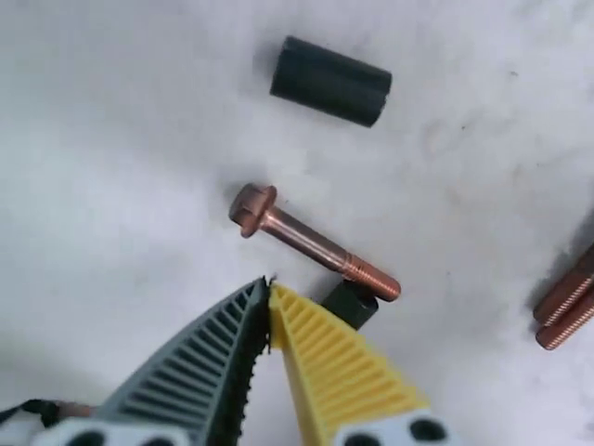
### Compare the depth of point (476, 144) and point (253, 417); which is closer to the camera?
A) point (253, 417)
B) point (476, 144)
B

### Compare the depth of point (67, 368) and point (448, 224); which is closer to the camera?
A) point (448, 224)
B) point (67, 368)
A

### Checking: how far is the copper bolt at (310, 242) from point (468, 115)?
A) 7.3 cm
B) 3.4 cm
A

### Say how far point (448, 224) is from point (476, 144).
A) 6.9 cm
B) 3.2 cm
B

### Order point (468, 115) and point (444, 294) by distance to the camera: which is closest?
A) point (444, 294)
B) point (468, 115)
B

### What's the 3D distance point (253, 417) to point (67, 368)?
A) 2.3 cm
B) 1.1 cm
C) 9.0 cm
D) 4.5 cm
C

